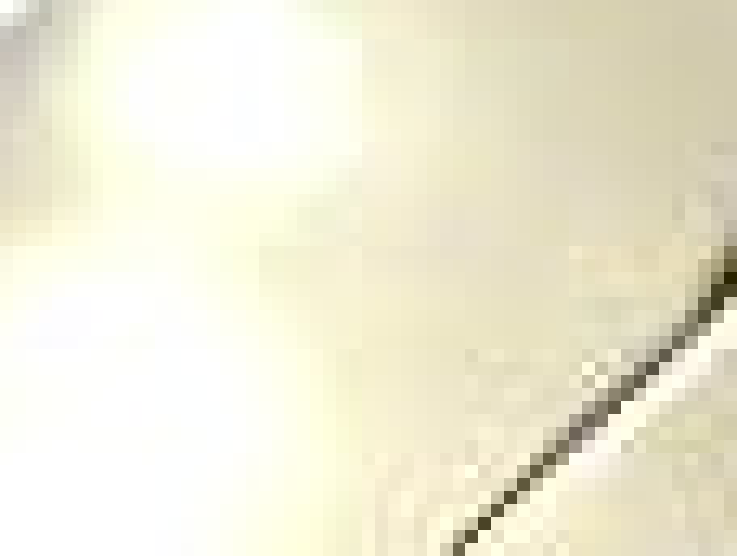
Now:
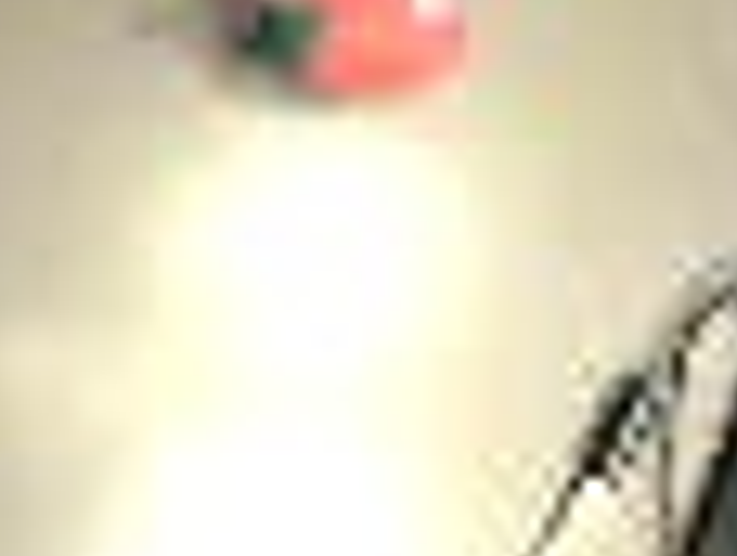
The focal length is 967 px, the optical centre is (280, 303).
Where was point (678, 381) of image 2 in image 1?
out of view
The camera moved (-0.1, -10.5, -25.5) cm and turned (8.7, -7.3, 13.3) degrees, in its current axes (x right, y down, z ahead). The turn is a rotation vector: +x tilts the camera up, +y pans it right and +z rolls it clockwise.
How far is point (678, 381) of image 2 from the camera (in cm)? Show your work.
Match in image 1: out of view, so can't triangulate
Depth by eye ≈ 50.4 cm
